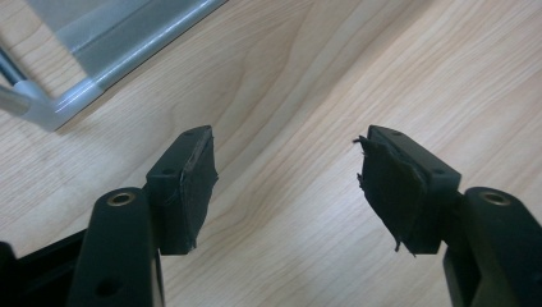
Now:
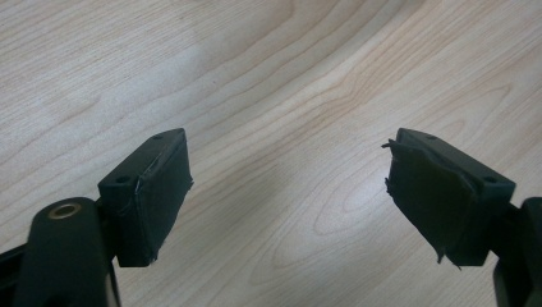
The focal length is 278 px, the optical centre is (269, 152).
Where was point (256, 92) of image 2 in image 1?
hidden
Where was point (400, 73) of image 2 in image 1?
[304, 183]
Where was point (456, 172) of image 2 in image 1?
on the gripper
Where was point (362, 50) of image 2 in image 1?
[257, 163]
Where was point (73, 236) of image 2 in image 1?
on the gripper
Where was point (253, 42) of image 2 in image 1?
[128, 175]
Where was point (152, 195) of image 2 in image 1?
on the gripper
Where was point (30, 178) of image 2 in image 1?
out of view
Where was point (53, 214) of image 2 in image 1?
on the gripper
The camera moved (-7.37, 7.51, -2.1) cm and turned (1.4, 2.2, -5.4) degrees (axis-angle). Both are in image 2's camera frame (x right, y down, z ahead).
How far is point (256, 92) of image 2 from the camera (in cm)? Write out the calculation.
Same point in image 1: hidden, so can't triangulate
Estimated depth ≈ 16.3 cm
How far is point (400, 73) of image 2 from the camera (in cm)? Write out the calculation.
Same point in image 1: (304, 183)
Lens distortion: small
Without the rotation = (304, 183) rotated by (-1.4, -2.2, 5.4) degrees = (290, 192)
Disparity in y = 192 − 73 = 119 px
Pixels from centre = 192 − 152 = 40 px
Depth = (focal length × move down − pixels from centre × move ahead) / disparity = (278 × 7.51 − 40 × (-2.1)) / 119 = (2087.78 − (-84)) / 119 = 2171.78 / 119 = 18.3 cm
